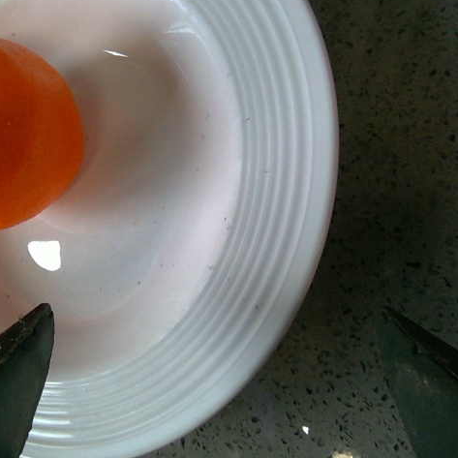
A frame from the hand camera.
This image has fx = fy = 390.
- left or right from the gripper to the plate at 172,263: left
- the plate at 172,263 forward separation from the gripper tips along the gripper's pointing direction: 5cm
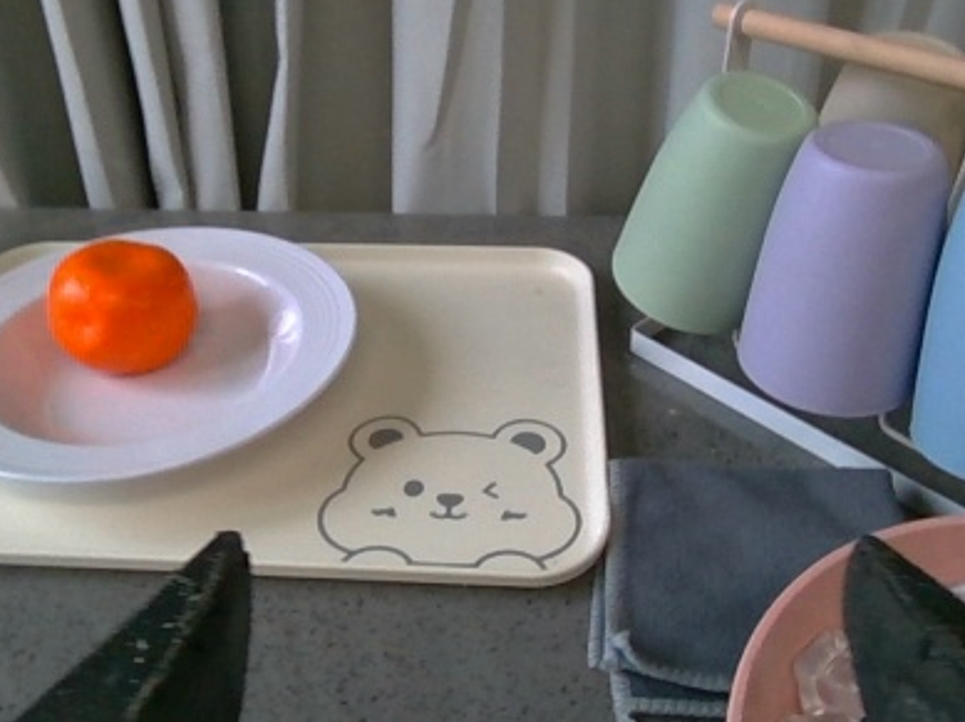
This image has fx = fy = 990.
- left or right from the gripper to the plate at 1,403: left
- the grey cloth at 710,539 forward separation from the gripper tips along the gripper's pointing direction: 24cm
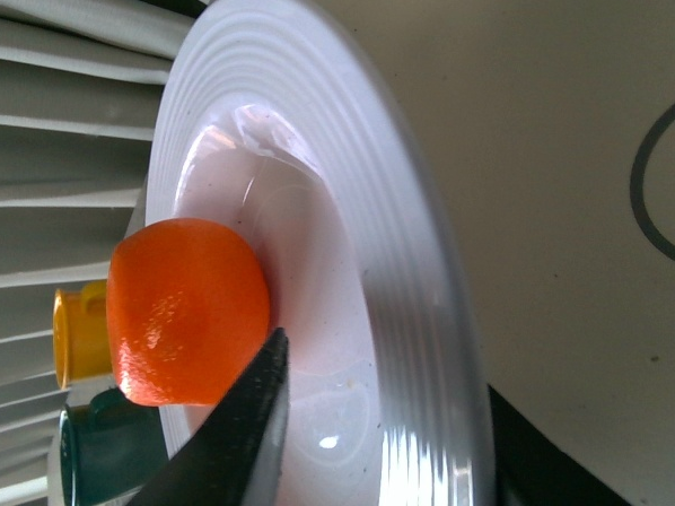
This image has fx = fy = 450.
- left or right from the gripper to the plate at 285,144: left
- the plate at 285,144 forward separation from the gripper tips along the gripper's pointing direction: 5cm
